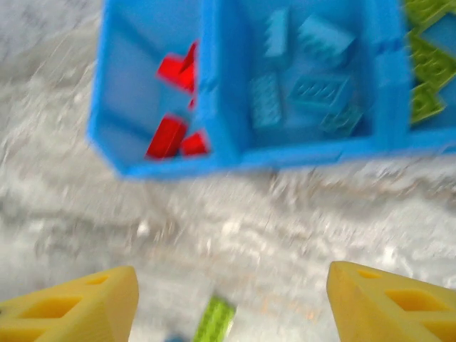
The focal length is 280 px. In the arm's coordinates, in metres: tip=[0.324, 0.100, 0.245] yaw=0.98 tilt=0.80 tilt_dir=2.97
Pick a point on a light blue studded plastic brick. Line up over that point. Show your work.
Light blue studded plastic brick: pixel (322, 38)
Going straight down, the gripper lands at: (314, 257)
Gap right in the picture ≈ 0.036 m
Gap up in the picture ≈ 0.237 m
Picture right, in the arm's axes = (cos(yaw), sin(yaw)) = (cos(0.98), sin(0.98)) = (0.557, 0.830)
Picture up, in the arm's axes = (-sin(yaw), cos(yaw)) = (-0.830, 0.557)
Move = gap right × picture right + gap up × picture up = 0.036 × (0.557, 0.830) + 0.237 × (-0.830, 0.557) = (-0.177, 0.162) m
Goal = tip + move = (0.324, 0.100) + (-0.177, 0.162) = (0.147, 0.262) m
Length of the move = √((-0.177)² + 0.162²) = 0.240 m
Lined up before moving (within 0.02 m)? 0.240 ≥ 0.02, so no
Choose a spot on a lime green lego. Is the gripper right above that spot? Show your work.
Lime green lego: pixel (214, 325)
Going straight down, the gripper lands at: (314, 257)
Gap right in the picture ≈ -0.115 m
Gap up in the picture ≈ -0.074 m
Picture right, in the arm's axes = (cos(yaw), sin(yaw)) = (cos(0.98), sin(0.98)) = (0.557, 0.830)
Picture up, in the arm's axes = (-sin(yaw), cos(yaw)) = (-0.830, 0.557)
Move = gap right × picture right + gap up × picture up = -0.115 × (0.557, 0.830) + (-0.074) × (-0.830, 0.557) = (-0.003, -0.137) m
Goal = tip + move = (0.324, 0.100) + (-0.003, -0.137) = (0.321, -0.037) m
Length of the move = √((-0.003)² + (-0.137)²) = 0.137 m
Lined up (within 0.02 m)? 0.137 ≥ 0.02, so no
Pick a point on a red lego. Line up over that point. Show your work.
Red lego: pixel (172, 131)
Going straight down, the gripper lands at: (314, 257)
Gap right in the picture ≈ -0.166 m
Gap up in the picture ≈ 0.165 m
Picture right, in the arm's axes = (cos(yaw), sin(yaw)) = (cos(0.98), sin(0.98)) = (0.557, 0.830)
Picture up, in the arm's axes = (-sin(yaw), cos(yaw)) = (-0.830, 0.557)
Move = gap right × picture right + gap up × picture up = -0.166 × (0.557, 0.830) + 0.165 × (-0.830, 0.557) = (-0.229, -0.046) m
Goal = tip + move = (0.324, 0.100) + (-0.229, -0.046) = (0.095, 0.054) m
Length of the move = √((-0.229)² + (-0.046)²) = 0.234 m
Lined up before moving (within 0.02 m)? 0.234 ≥ 0.02, so no
